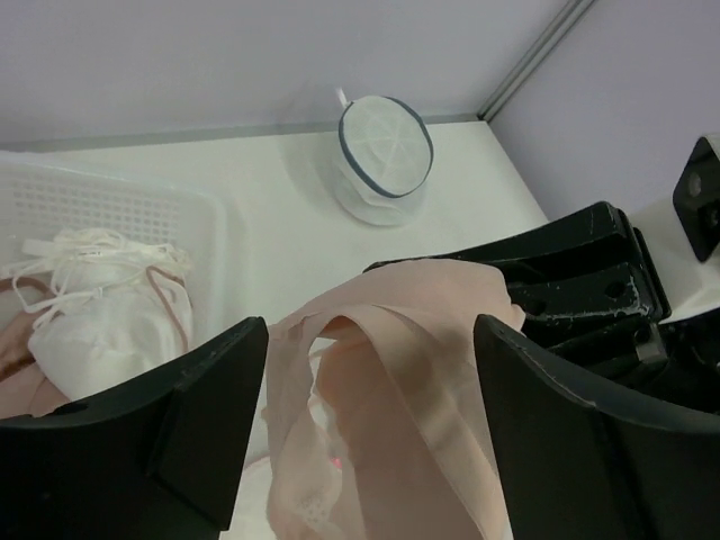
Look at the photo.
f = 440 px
The bag at pixel (401, 467) is at a depth of 16 cm.
The side of the gripper that the bag at pixel (401, 467) is on is the right.
